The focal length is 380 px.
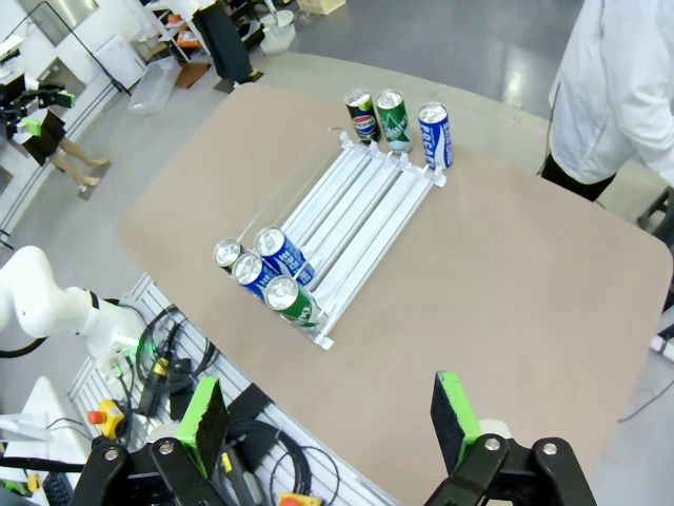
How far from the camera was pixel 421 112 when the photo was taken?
0.616 meters

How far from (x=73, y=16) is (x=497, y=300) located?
4.473m

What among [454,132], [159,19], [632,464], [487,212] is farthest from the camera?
[159,19]

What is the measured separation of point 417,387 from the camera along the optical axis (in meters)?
0.558

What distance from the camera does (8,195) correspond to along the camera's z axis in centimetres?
301.3

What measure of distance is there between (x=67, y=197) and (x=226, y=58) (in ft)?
6.550

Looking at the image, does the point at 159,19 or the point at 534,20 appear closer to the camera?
the point at 534,20

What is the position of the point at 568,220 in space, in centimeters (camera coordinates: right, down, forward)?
(40.4, -7.5, 58.7)

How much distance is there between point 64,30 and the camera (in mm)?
2671

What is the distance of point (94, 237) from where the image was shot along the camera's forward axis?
2.467m

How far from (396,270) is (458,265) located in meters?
0.106

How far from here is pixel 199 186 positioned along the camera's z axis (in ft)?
2.969

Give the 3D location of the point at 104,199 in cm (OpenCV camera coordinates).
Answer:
(-184.1, -50.5, 262.5)

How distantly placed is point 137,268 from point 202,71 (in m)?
1.845

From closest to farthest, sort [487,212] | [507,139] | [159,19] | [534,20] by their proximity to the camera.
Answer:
[487,212] → [507,139] → [534,20] → [159,19]

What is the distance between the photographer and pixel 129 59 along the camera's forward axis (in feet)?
10.670

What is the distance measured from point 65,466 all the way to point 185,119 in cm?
262.2

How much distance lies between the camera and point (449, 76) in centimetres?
205.2

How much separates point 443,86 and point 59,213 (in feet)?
10.886

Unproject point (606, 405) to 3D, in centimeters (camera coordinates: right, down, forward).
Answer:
(40.4, 21.3, 44.9)

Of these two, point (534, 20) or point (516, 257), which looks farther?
point (534, 20)

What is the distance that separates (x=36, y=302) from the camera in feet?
1.970

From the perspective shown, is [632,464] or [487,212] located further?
[632,464]
